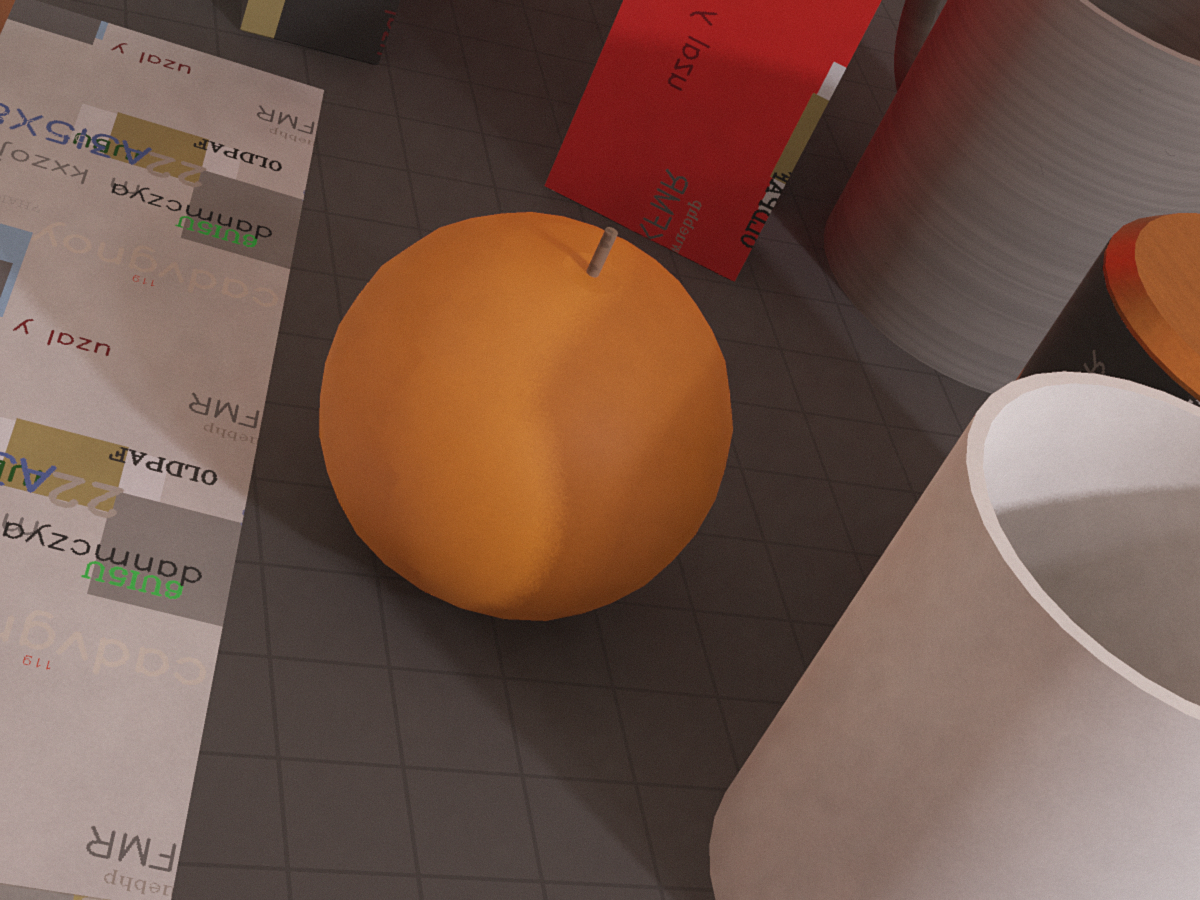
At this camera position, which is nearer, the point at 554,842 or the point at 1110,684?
the point at 1110,684

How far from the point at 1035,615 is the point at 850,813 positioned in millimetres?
58

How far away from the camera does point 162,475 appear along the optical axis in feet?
1.316

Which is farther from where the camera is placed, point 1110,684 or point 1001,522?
point 1001,522

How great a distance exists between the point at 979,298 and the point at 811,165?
92 millimetres

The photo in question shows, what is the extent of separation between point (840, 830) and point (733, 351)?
0.189 m

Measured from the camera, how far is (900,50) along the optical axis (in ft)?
1.922

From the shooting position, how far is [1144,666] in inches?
14.99

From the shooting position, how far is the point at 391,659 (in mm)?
388

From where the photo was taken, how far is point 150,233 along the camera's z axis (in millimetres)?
455

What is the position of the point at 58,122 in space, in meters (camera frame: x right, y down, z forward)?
(-0.130, -0.078, 0.472)

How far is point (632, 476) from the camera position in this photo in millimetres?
362

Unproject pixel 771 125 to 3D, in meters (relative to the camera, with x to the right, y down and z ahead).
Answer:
(0.043, -0.082, 0.498)

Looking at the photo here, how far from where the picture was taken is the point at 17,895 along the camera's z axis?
0.242 m

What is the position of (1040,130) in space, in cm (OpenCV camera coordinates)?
(10.9, -7.9, 48.7)

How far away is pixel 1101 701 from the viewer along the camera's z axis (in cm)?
29.5

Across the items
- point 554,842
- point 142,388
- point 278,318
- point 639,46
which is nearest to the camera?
point 554,842

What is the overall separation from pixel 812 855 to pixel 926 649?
1.98 inches

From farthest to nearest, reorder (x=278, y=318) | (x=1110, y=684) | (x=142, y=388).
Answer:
(x=278, y=318), (x=142, y=388), (x=1110, y=684)

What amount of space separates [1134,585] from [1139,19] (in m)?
0.234

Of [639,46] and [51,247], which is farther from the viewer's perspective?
[639,46]

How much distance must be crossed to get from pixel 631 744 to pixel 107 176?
187 mm

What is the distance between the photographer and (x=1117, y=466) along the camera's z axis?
362 millimetres
